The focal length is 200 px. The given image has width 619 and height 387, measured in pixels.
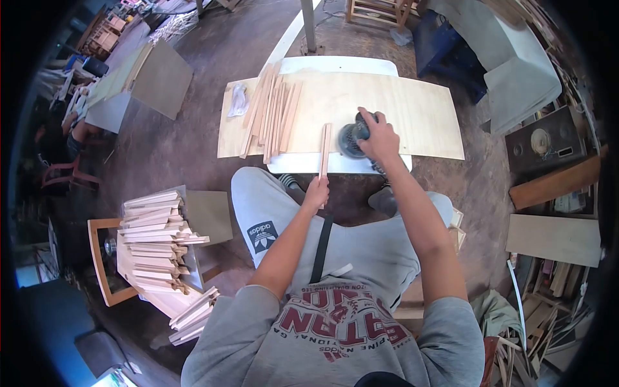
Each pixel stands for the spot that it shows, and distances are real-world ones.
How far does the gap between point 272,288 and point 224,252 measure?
2.916 feet

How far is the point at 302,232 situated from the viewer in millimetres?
499

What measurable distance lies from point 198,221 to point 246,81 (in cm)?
77.8

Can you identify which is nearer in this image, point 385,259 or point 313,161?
point 385,259

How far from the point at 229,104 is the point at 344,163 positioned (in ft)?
1.655

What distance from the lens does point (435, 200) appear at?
0.519 m

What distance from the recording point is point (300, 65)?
0.631 metres

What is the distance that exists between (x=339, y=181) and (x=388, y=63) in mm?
660

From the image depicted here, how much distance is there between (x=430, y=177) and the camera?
1039mm

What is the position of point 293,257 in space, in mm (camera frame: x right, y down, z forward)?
(-43, 129, 455)

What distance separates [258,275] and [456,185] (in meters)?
1.274

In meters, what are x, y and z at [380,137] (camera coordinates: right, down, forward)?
(0.163, -0.154, 0.432)

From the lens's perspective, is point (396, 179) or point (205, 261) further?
point (205, 261)

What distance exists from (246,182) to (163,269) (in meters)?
0.470

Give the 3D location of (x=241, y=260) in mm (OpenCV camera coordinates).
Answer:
(-429, 351, 1117)

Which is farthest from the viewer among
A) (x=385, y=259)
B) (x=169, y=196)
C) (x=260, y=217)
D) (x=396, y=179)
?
(x=169, y=196)

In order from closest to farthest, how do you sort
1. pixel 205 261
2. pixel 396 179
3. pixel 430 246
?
pixel 430 246
pixel 396 179
pixel 205 261

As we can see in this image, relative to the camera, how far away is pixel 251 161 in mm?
1138

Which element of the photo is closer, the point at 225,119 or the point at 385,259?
the point at 385,259

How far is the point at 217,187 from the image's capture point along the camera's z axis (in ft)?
3.710

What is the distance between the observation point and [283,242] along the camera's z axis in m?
0.453

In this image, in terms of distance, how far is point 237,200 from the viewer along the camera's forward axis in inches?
21.63

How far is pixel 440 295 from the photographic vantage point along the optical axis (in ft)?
0.804
